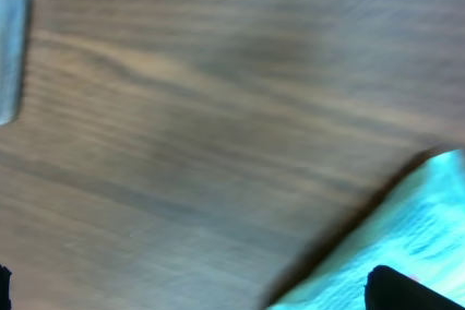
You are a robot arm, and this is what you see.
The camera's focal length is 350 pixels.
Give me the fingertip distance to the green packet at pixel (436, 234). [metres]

0.109m, roughly.

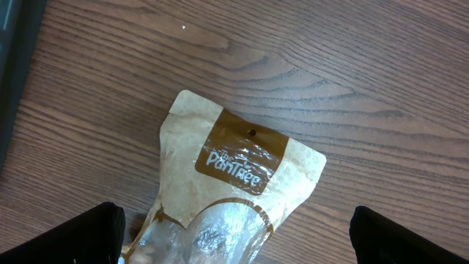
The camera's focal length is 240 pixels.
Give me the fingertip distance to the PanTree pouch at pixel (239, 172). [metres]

0.122m, roughly.

